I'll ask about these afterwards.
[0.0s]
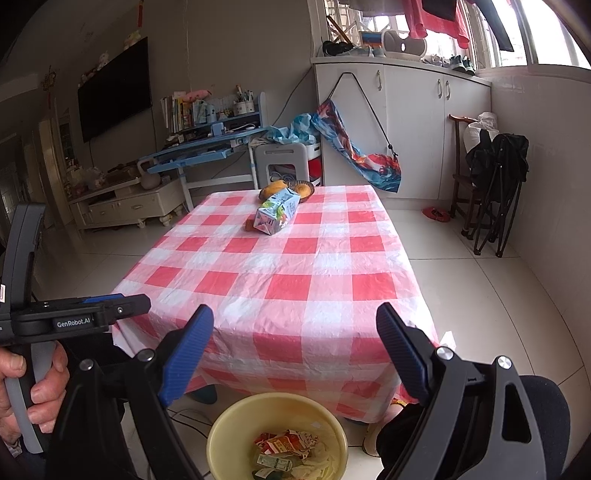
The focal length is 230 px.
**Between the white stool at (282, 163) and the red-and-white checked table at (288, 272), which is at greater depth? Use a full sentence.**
In this photo, of the white stool at (282, 163) and the red-and-white checked table at (288, 272), the more distant one is the white stool.

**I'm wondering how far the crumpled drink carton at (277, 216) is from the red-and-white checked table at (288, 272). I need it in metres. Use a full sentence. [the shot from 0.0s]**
The crumpled drink carton at (277, 216) lies at a distance from the red-and-white checked table at (288, 272) of about 0.132 m.

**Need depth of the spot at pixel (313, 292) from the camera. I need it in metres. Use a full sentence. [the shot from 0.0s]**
In camera coordinates, the spot at pixel (313, 292) has a depth of 0.294 m.

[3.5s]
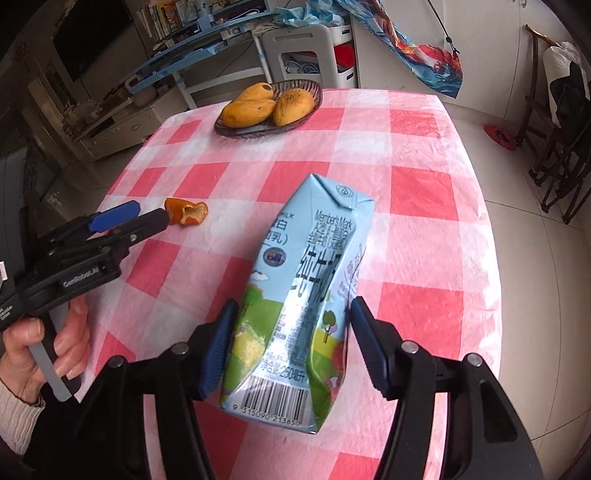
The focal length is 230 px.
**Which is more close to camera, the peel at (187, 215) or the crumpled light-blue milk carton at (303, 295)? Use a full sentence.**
Looking at the peel at (187, 215) and the crumpled light-blue milk carton at (303, 295), what sits nearer the lens is the crumpled light-blue milk carton.

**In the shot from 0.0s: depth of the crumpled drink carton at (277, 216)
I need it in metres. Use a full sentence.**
The range from the camera to the crumpled drink carton at (277, 216) is 0.430 m.

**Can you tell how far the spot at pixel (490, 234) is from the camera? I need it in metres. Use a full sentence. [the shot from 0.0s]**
Measured from the camera, the spot at pixel (490, 234) is 0.943 m away.

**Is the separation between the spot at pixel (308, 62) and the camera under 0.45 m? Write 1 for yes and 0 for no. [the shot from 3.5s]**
0

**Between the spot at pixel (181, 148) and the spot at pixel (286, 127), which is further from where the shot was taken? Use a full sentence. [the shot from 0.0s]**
Comparing the spot at pixel (286, 127) with the spot at pixel (181, 148), the object at greater depth is the spot at pixel (286, 127).

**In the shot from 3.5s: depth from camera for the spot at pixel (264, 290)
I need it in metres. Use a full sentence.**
The z-distance from the camera to the spot at pixel (264, 290) is 0.095 m.

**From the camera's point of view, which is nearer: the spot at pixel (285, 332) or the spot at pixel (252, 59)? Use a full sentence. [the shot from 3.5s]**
Looking at the spot at pixel (285, 332) and the spot at pixel (252, 59), what sits nearer the lens is the spot at pixel (285, 332).

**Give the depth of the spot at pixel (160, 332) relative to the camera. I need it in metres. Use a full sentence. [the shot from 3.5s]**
The depth of the spot at pixel (160, 332) is 0.151 m.

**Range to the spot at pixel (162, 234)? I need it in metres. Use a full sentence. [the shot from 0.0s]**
From the lens, the spot at pixel (162, 234) is about 1.505 m away.

